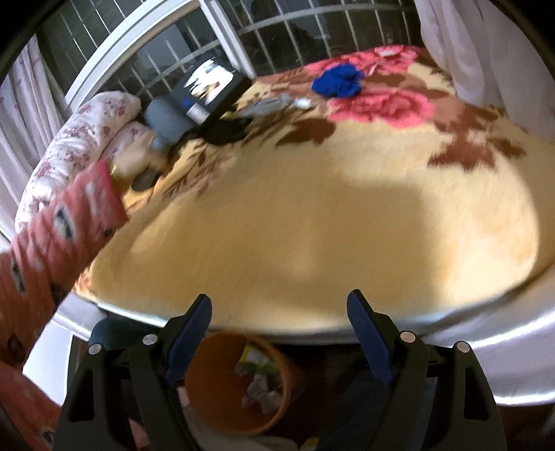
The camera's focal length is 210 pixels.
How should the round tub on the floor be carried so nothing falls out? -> Keep it upright and level.
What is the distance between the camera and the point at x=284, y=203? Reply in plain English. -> The depth of the point at x=284, y=203 is 0.208 m.
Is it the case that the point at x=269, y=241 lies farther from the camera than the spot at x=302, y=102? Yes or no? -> No.
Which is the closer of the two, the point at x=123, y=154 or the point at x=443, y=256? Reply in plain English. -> Measured from the camera, the closer of the point at x=123, y=154 and the point at x=443, y=256 is the point at x=443, y=256.
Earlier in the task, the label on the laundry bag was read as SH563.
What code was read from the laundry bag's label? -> SH563
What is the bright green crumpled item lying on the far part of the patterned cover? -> The crumpled item there is blue, not green.
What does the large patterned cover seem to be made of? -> Fabric
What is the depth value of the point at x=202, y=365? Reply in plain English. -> The estimated depth of the point at x=202, y=365 from the camera is 0.420 m.
